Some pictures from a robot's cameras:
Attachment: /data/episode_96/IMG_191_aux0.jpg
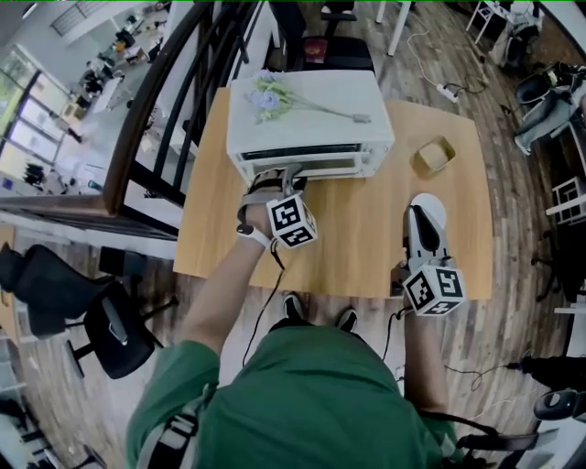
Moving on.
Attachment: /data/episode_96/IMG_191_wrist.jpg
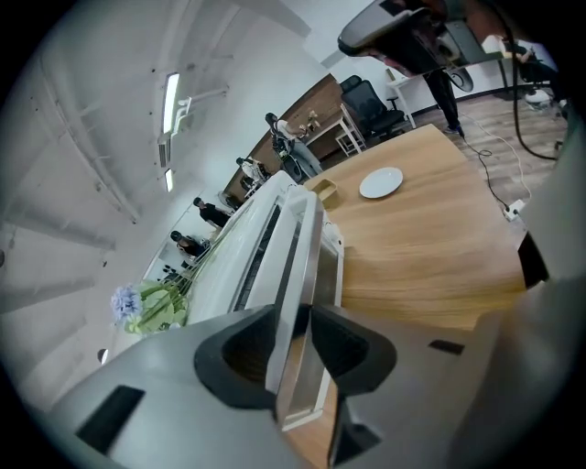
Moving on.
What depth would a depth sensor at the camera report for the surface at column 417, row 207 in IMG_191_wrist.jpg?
Roughly 0.280 m.
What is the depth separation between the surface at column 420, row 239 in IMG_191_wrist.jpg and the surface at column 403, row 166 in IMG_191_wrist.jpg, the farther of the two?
Roughly 0.133 m.
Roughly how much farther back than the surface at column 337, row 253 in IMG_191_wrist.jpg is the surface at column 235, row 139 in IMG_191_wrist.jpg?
Roughly 2.922 m.
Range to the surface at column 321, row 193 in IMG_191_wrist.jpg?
Roughly 0.667 m.
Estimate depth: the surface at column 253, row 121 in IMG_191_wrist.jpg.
Roughly 2.737 m.
